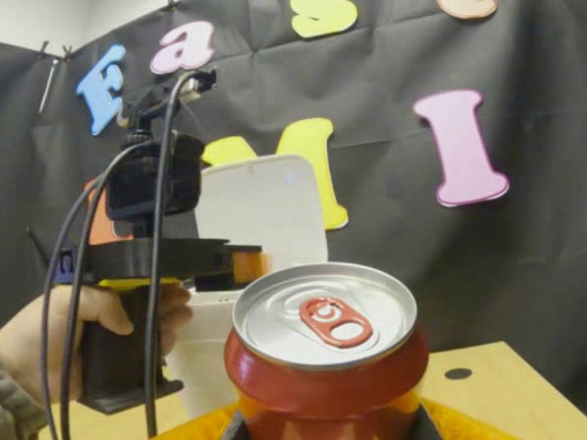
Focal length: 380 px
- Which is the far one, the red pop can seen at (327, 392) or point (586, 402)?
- The more distant is point (586, 402).
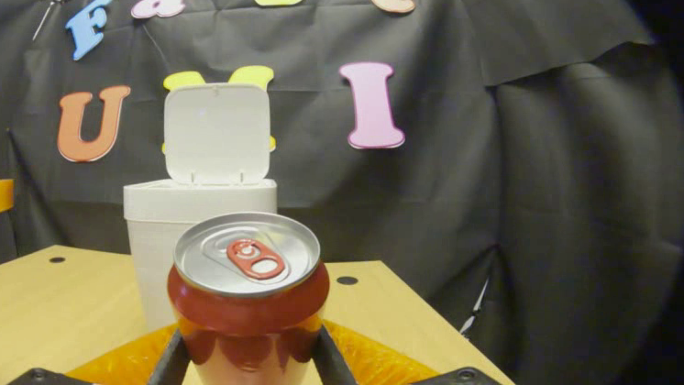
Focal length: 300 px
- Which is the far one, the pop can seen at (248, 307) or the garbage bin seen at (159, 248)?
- The more distant is the garbage bin.
